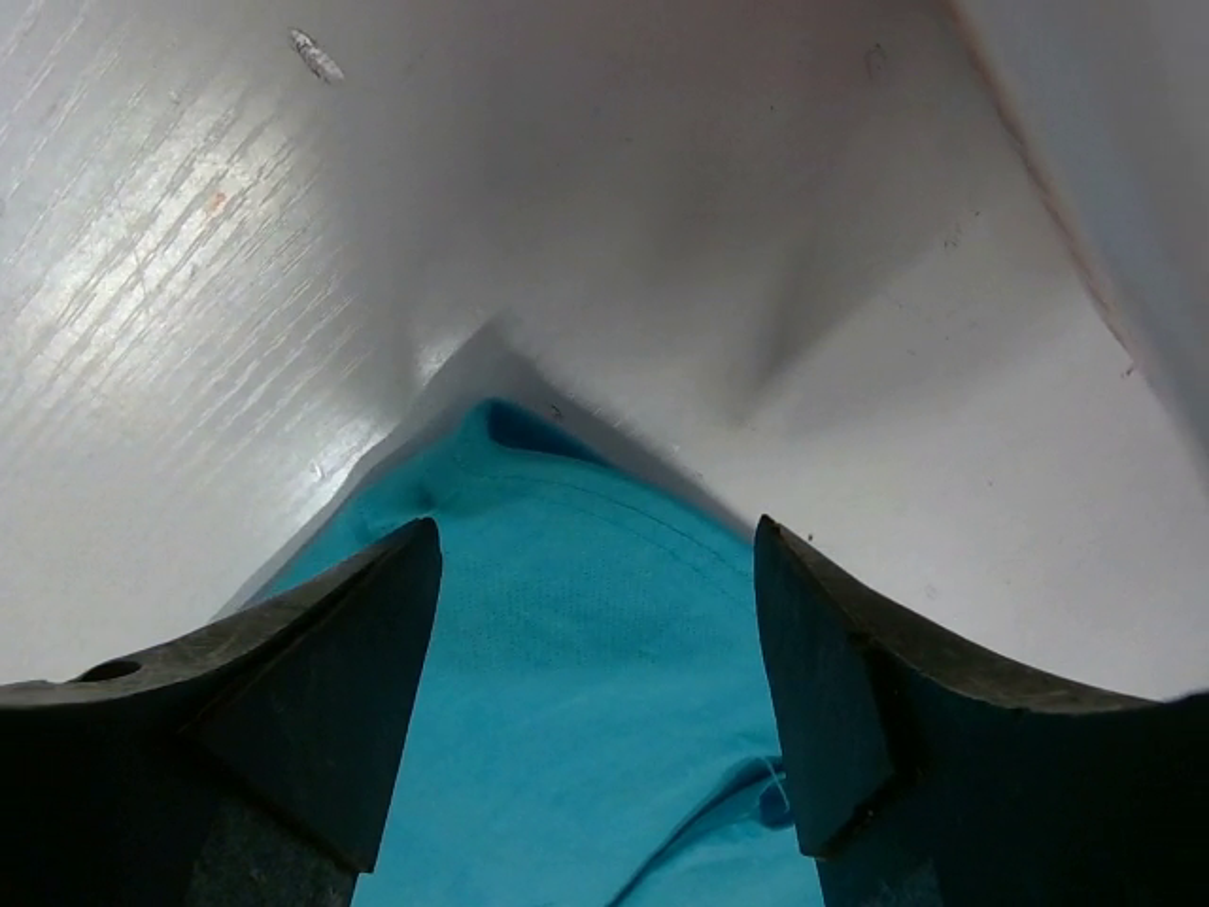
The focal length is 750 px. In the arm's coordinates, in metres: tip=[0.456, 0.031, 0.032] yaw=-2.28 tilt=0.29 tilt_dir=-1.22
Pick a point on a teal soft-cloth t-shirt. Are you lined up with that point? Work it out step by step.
Teal soft-cloth t-shirt: at (594, 764)
Going straight down, the gripper lands at: (586, 496)
Offset right in the image ≈ 0.000 m
Offset up in the image ≈ -0.108 m
Image right, in the arm's axes = (cos(yaw), sin(yaw)) = (cos(-2.28), sin(-2.28)) = (-0.651, -0.759)
Image up, in the arm's axes = (-sin(yaw), cos(yaw)) = (0.759, -0.651)
Move = offset right * image right + offset up * image up = 0.000 * (-0.651, -0.759) + (-0.108) * (0.759, -0.651) = (-0.082, 0.070) m
Target = tip + move = (0.456, 0.031) + (-0.082, 0.070) = (0.374, 0.101) m
Distance to move = sqrt((-0.082)^2 + 0.070^2) = 0.108 m
Lined up (within 0.02 m)? 0.108 >= 0.02, so no
